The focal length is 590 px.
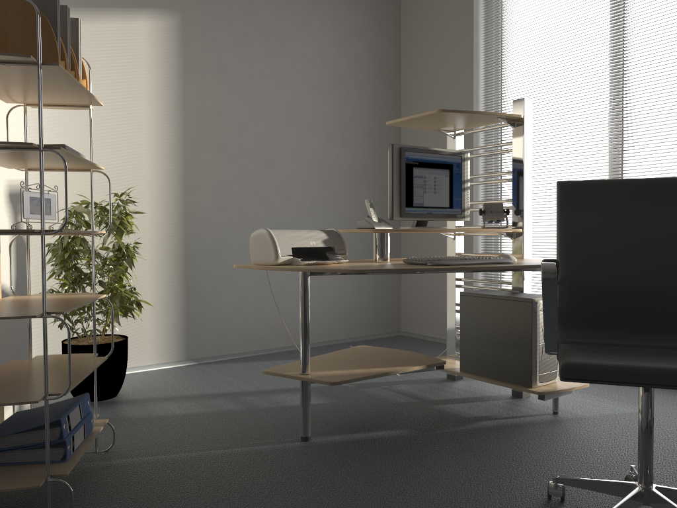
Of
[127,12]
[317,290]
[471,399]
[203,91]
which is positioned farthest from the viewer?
[317,290]

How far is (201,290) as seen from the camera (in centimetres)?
399

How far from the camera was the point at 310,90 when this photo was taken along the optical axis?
4.48 metres

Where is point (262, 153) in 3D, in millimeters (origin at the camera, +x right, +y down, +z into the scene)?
(-553, -730, 4246)

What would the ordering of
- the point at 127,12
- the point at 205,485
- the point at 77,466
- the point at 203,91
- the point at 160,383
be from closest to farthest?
the point at 205,485 → the point at 77,466 → the point at 160,383 → the point at 127,12 → the point at 203,91

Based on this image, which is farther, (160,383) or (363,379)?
(160,383)

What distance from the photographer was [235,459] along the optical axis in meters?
2.26

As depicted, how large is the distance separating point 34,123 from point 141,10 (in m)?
0.99

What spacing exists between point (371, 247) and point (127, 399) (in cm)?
240

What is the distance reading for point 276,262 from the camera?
2476 millimetres

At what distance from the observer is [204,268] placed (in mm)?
4001

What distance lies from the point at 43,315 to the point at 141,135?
222cm

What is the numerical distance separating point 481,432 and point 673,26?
2.53 meters

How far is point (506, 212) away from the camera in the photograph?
10.1ft

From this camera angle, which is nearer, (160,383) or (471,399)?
(471,399)

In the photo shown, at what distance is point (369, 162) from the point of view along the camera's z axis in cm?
484

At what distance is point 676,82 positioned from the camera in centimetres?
341

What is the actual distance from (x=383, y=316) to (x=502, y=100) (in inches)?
77.2

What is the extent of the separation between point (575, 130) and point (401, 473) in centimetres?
278

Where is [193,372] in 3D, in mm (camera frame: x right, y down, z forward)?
(-919, 747, 3714)

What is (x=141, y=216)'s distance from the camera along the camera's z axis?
3.74 metres

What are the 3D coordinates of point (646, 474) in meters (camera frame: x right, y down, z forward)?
(0.89, 0.64, 1.70)

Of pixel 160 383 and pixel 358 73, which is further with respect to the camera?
pixel 358 73
